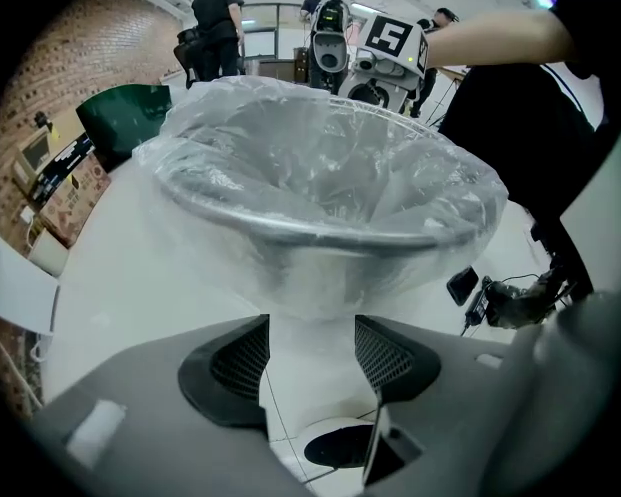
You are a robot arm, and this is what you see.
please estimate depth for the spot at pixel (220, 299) 299 millimetres
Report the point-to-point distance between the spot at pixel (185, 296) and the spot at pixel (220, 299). 96 millimetres
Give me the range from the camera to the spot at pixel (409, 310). 315 millimetres
